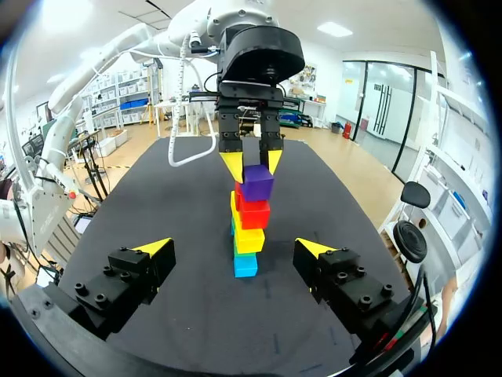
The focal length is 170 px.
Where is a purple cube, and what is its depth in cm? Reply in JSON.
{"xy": [259, 180], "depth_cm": 17.6}
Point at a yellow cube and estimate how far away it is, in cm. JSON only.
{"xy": [249, 241], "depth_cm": 18.3}
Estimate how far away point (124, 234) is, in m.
0.26
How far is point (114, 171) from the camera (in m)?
1.79
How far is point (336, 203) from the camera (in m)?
0.37
